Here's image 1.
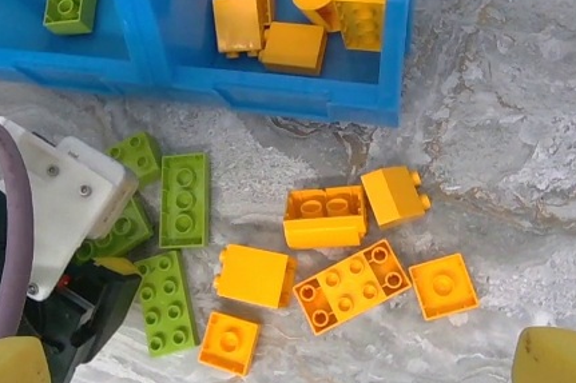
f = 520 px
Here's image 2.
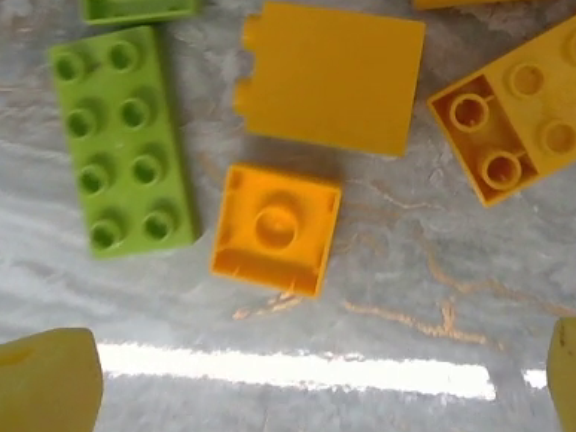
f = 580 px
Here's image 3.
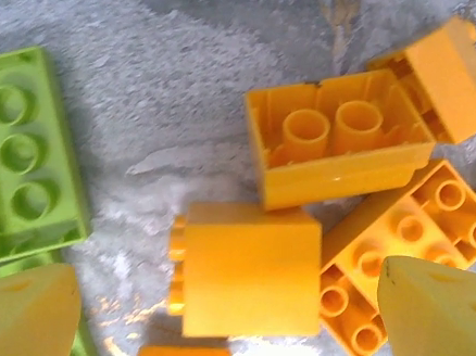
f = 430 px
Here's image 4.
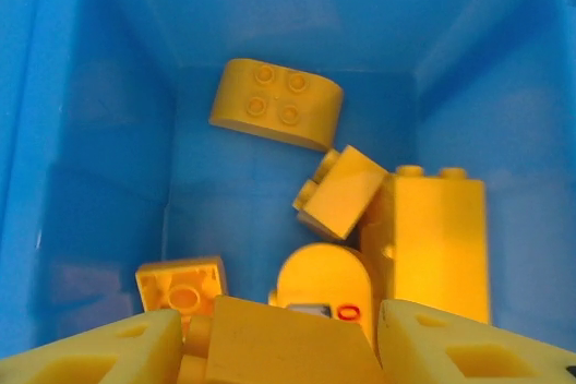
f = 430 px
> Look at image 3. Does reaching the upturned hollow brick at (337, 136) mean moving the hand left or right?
right
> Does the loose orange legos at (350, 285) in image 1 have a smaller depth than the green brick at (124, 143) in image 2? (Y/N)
N
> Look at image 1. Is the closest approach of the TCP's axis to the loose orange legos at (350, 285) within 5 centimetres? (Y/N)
N
